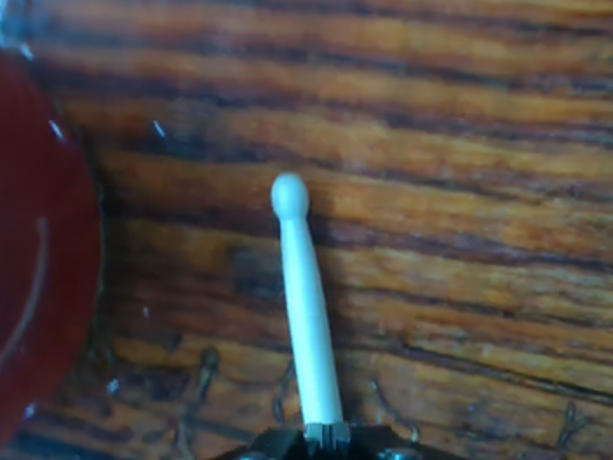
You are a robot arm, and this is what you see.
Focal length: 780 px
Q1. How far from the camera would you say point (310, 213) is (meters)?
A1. It's 0.305 meters away.

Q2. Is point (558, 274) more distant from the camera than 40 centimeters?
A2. No

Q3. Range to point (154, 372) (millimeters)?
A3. I'd estimate 320 millimeters.

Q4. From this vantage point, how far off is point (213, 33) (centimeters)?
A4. Close to 31.1 centimeters.

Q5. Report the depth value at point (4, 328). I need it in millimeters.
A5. It's 250 millimeters away.

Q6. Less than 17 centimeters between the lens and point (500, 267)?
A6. No

